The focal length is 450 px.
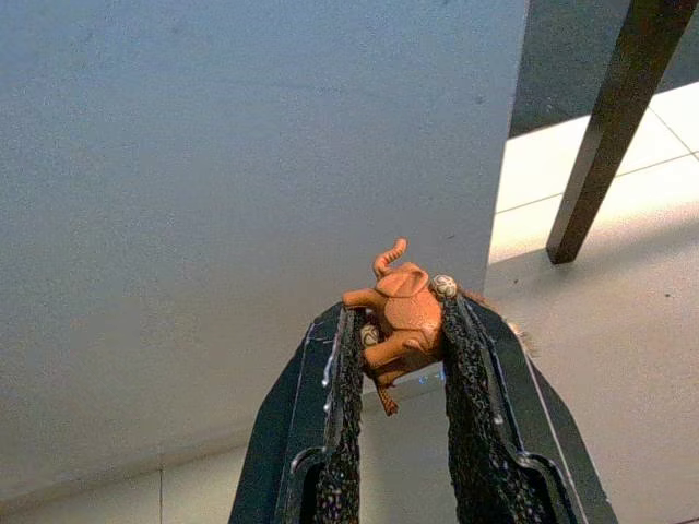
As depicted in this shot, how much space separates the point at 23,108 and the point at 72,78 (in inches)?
1.25

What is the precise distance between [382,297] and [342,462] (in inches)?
1.63

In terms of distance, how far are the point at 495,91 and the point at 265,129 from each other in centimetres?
13.7

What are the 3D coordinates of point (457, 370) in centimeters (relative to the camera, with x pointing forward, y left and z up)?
(8.9, -2.1, -2.2)

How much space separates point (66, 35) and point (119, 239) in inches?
5.54

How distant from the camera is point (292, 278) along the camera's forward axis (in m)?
0.378

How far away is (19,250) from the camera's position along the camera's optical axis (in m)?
0.292

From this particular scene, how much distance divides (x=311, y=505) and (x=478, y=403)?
33 millimetres

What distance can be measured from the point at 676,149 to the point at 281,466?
41.24 inches

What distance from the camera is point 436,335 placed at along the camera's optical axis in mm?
101

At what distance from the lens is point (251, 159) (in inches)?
10.61

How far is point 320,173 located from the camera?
0.290 metres

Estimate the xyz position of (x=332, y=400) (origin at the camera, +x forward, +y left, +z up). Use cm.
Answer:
(7.9, 0.4, -2.5)

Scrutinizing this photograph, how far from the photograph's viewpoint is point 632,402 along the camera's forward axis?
2.185 feet

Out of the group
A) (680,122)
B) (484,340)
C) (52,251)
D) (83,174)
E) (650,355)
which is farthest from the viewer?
(680,122)

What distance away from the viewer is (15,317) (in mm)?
348

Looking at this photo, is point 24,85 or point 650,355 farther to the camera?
point 650,355

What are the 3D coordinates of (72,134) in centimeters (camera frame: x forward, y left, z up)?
(23.3, 14.8, 6.7)

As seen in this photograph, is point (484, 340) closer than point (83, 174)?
Yes

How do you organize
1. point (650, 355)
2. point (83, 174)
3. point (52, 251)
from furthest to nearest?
point (650, 355)
point (52, 251)
point (83, 174)

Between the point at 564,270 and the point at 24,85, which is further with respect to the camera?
the point at 564,270

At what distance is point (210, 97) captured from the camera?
0.231 meters

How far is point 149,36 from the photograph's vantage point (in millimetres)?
201
